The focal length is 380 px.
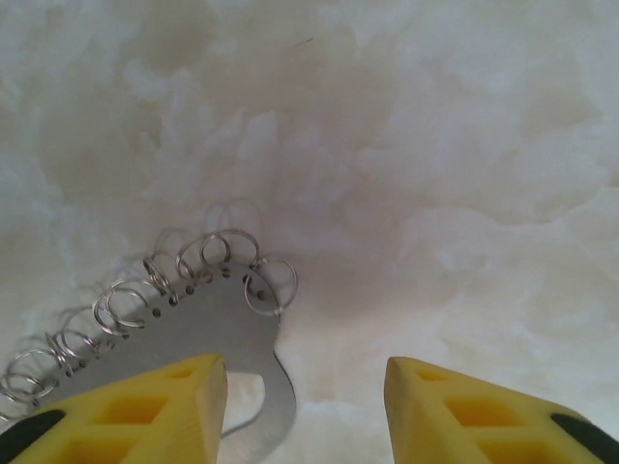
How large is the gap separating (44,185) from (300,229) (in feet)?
0.434

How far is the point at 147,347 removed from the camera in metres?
0.171

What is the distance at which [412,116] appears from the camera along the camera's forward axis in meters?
0.136

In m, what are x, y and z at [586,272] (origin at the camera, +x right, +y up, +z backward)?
(0.092, -0.012, -0.122)

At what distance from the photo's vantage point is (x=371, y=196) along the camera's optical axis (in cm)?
14.1

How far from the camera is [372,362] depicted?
143 mm

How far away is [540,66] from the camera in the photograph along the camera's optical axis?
0.124 m

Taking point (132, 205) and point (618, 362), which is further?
point (132, 205)

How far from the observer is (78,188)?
179 millimetres

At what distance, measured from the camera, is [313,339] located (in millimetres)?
149

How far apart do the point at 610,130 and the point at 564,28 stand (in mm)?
36

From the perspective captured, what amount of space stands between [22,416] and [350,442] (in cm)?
17.1

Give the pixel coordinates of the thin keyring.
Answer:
[190, 290]

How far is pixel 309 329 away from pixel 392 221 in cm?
5.2

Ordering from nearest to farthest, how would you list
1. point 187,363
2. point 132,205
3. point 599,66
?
1. point 187,363
2. point 599,66
3. point 132,205

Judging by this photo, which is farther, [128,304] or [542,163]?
[128,304]

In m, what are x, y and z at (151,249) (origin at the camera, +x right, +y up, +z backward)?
(-0.067, -0.007, -0.169)

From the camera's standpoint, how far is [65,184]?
18.1 cm
